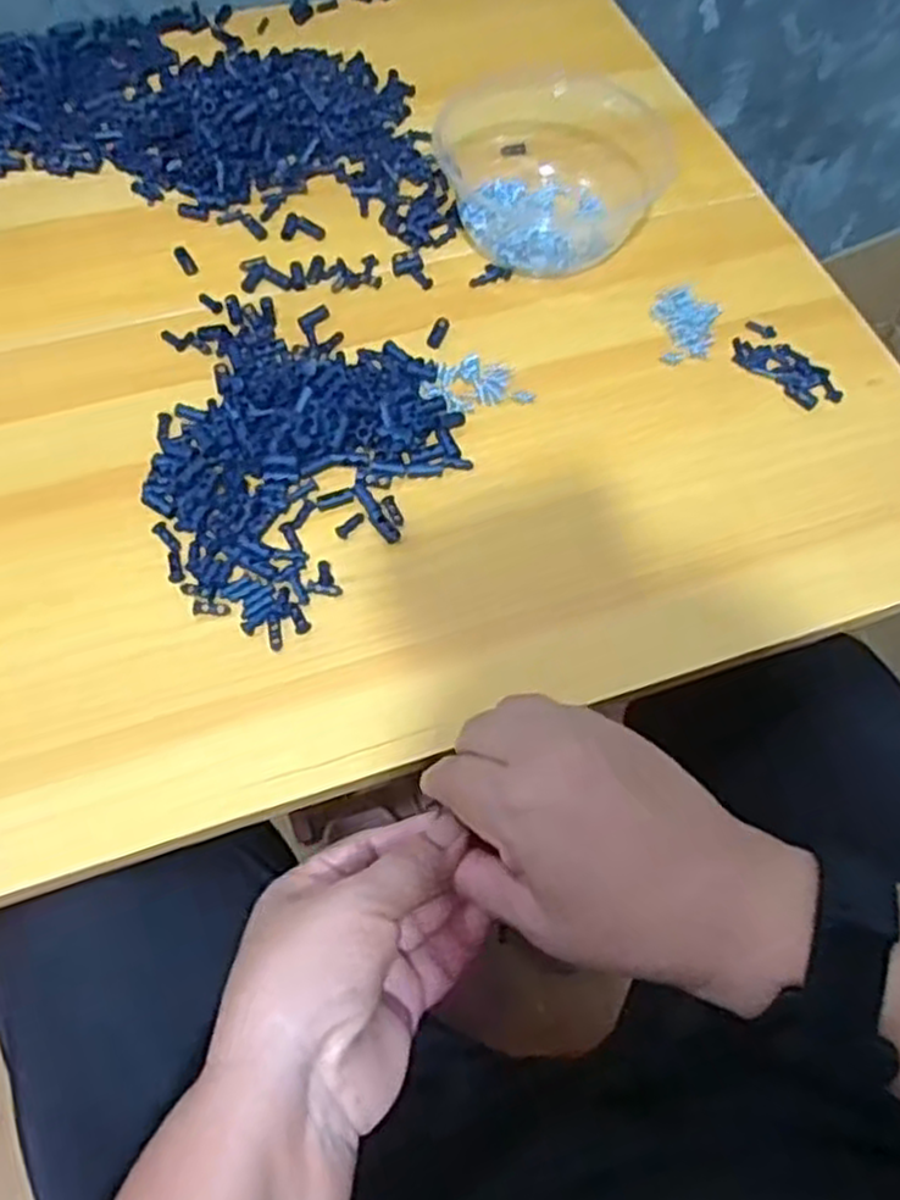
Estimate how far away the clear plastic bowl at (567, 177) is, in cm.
54.0
